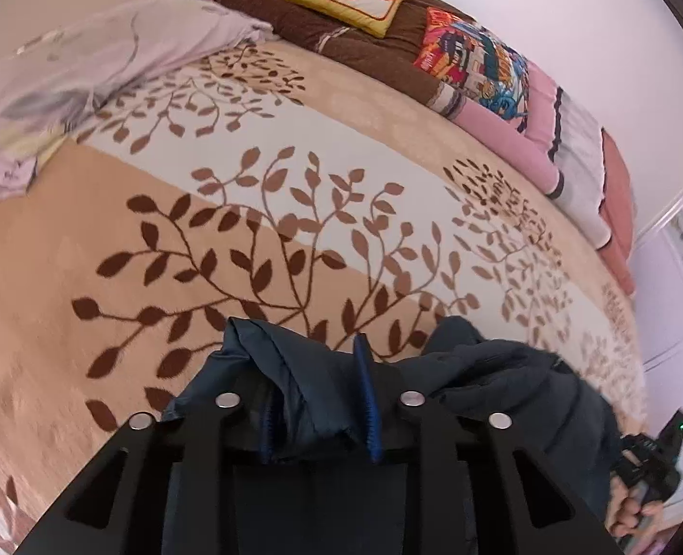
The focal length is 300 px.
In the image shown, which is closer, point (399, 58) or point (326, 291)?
point (326, 291)

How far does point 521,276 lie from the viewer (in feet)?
1.244

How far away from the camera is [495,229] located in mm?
406

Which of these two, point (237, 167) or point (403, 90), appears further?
point (403, 90)

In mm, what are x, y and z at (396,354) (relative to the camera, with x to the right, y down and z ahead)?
(45, 62, 231)

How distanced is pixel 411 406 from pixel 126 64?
484 millimetres

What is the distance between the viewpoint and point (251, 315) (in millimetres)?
198

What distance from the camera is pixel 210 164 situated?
9.88 inches

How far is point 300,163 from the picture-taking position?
29.8 centimetres

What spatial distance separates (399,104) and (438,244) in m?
0.362

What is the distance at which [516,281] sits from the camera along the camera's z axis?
366mm

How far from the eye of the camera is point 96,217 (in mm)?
178

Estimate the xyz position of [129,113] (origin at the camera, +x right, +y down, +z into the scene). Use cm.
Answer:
(-24.9, -19.8, 24.2)

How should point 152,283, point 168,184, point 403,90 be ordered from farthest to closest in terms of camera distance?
point 403,90 > point 168,184 > point 152,283

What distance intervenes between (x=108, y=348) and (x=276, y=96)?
1.256ft

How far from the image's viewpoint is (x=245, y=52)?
418 millimetres

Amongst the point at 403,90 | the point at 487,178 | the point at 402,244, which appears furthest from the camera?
the point at 403,90

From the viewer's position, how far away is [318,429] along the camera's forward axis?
0.092 metres

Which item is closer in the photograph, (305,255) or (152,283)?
(152,283)

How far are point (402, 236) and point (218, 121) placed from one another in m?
0.249

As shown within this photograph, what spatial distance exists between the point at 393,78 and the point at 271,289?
59.2cm

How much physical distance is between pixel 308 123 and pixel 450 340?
1.016ft

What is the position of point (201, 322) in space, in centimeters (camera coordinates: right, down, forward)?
(-9.3, 3.1, 18.1)
